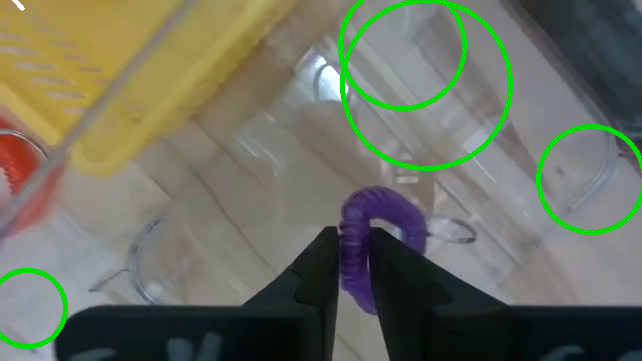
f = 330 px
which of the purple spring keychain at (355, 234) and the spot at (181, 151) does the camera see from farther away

spot at (181, 151)

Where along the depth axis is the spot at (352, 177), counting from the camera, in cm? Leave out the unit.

16.1

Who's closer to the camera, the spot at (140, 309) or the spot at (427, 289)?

spot at (140, 309)

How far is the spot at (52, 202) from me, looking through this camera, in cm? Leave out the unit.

16.2

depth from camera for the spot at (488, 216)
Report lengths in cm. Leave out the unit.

16.4

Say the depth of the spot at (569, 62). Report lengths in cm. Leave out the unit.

15.2

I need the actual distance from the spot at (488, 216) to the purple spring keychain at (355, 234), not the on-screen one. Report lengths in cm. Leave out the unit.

9.2

